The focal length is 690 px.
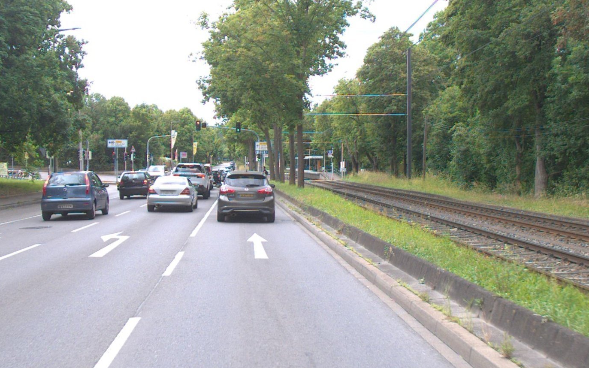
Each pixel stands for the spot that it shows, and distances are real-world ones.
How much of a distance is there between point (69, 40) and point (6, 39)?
14.7 m

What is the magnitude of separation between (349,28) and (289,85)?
11633mm

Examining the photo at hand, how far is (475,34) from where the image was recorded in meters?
33.2

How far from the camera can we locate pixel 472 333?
6.30 meters

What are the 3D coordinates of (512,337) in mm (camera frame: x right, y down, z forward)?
(1697, 1136, 5487)

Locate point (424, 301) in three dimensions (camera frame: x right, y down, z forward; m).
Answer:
(1.44, 1.24, 7.80)

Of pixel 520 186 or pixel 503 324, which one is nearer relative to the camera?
pixel 503 324

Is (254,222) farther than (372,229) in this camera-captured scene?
Yes

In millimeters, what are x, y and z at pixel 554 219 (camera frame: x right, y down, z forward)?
(8491, 1109, 23002)

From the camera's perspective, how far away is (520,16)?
3168cm

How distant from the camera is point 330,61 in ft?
158

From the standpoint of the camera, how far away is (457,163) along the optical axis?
164 feet

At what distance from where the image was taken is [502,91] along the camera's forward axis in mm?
34676

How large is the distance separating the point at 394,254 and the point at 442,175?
46134mm

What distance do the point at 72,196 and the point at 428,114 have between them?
39449 millimetres

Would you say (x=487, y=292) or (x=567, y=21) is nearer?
(x=487, y=292)

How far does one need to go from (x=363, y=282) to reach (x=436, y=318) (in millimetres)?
3029

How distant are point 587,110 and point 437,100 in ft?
92.7

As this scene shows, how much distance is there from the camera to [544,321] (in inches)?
227

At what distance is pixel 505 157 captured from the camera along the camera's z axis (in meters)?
38.7

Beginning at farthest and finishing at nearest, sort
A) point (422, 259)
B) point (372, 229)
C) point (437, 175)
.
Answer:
point (437, 175) → point (372, 229) → point (422, 259)

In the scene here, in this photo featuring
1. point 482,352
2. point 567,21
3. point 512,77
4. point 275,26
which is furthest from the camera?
point 275,26

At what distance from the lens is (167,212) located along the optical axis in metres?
26.0
